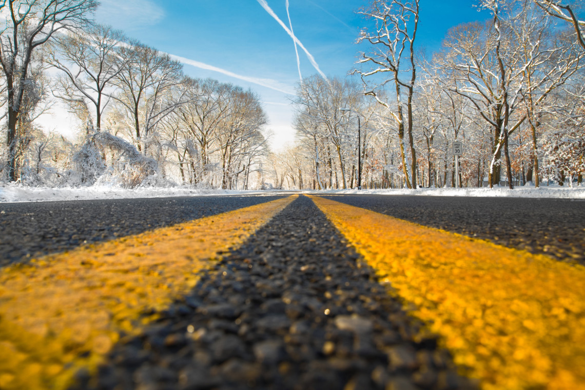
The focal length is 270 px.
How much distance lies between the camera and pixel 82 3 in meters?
15.8

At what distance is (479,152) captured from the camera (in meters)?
36.3

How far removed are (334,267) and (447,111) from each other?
35.5m

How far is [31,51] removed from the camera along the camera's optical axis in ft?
51.4

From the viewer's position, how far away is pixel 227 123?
33406 mm

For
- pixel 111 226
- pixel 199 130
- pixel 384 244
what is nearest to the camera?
pixel 384 244

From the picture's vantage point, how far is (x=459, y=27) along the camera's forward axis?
20.6m

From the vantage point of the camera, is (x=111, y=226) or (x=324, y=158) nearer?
(x=111, y=226)

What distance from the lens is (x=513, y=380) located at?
0.51m

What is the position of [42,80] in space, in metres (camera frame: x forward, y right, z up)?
(20.53, -18.82, 8.63)

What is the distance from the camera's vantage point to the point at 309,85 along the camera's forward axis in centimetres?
3284

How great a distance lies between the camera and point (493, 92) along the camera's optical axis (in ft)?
64.8

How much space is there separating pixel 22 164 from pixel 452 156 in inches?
1523

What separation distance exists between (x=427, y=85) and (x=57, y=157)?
166 ft

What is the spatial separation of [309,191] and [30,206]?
3111 centimetres

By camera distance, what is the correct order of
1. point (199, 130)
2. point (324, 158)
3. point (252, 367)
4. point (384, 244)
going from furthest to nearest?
1. point (324, 158)
2. point (199, 130)
3. point (384, 244)
4. point (252, 367)

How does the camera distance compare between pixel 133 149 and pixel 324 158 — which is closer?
pixel 133 149

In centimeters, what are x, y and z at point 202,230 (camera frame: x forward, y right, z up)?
(224, -74, -29)

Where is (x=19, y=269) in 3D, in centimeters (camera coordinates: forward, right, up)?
(115, -115, -32)

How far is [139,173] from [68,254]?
18.8 metres

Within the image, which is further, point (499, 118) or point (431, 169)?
point (431, 169)

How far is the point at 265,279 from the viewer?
3.52 ft

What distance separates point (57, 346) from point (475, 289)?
1.16 m
